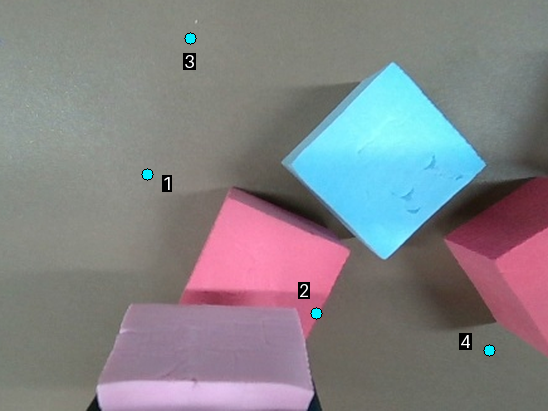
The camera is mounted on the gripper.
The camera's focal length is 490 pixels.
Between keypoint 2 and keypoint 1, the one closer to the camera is keypoint 2.
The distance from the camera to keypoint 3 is 261 mm.
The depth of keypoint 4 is 288 mm.
